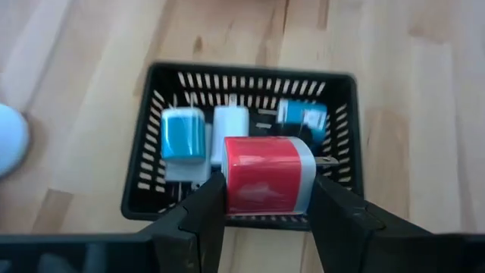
Prompt: By the rule that equal-sized things look smaller with distance, which of two equal-sized objects at these positions would seem smallest, the white block located at (229,124) or the red block located at (267,176)?
Response: the white block

Prompt: Sorting by position in the frame with the highest in the image listed first, which of the white block located at (229,124) or the red block located at (267,176) comes first?
Response: the white block

Prompt: If depth keying removed only the more distant of the white block located at (229,124) and the red block located at (267,176), would the red block located at (267,176) stay in the picture?
Response: yes

